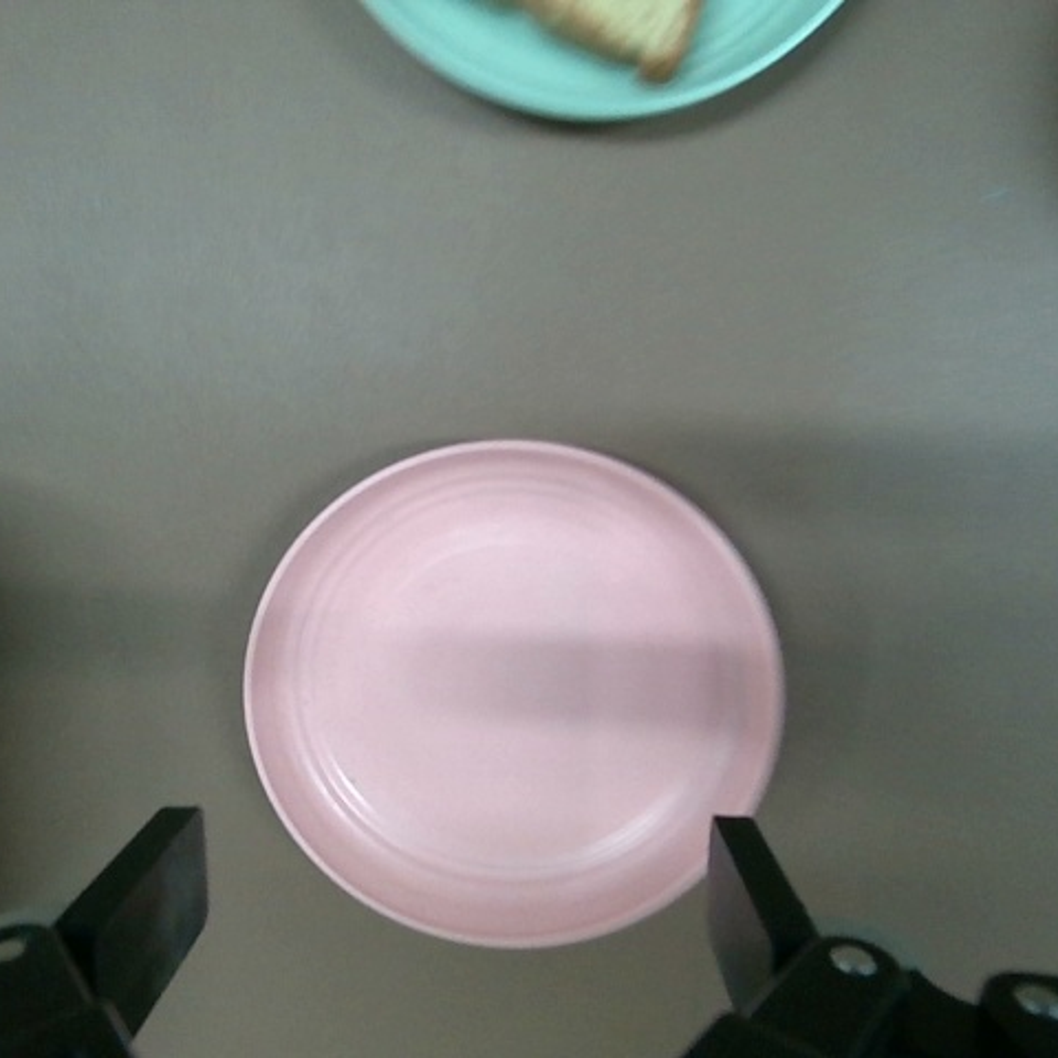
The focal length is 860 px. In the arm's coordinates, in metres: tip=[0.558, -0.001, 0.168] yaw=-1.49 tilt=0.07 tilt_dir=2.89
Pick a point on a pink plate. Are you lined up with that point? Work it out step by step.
Pink plate: pixel (514, 686)
Going straight down, the gripper lands at: (495, 629)
Gap right in the picture ~ 0.006 m
Gap up in the picture ~ -0.024 m
Picture right, in the arm's axes = (cos(yaw), sin(yaw)) = (cos(-1.49), sin(-1.49)) = (0.081, -0.997)
Picture up, in the arm's axes = (-sin(yaw), cos(yaw)) = (0.997, 0.081)
Move = gap right * picture right + gap up * picture up = 0.006 * (0.081, -0.997) + (-0.024) * (0.997, 0.081) = (-0.023, -0.008) m
Goal = tip + move = (0.558, -0.001) + (-0.023, -0.008) = (0.535, -0.009) m
Length of the move = sqrt((-0.023)**2 + (-0.008)**2) = 0.024 m
Lined up (within 0.02 m)? 0.024 >= 0.02, so no
